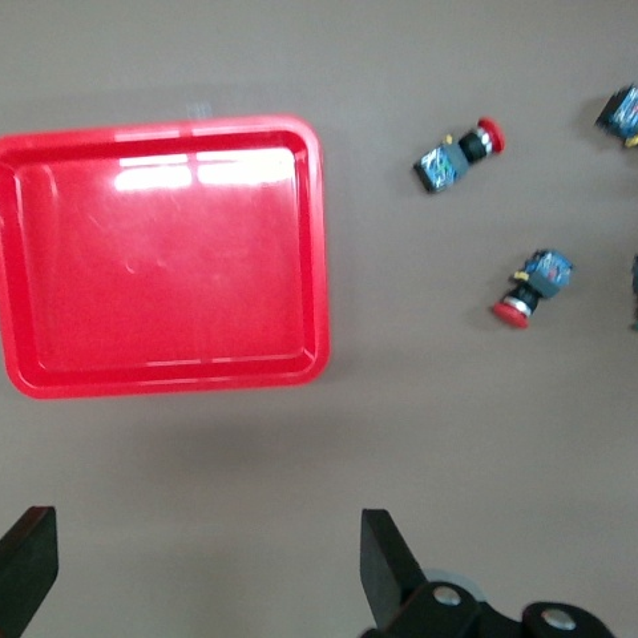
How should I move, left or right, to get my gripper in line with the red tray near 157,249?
left
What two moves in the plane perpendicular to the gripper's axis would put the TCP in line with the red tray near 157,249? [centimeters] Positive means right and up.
(-7.9, 10.7)
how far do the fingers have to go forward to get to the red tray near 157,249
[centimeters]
37.6
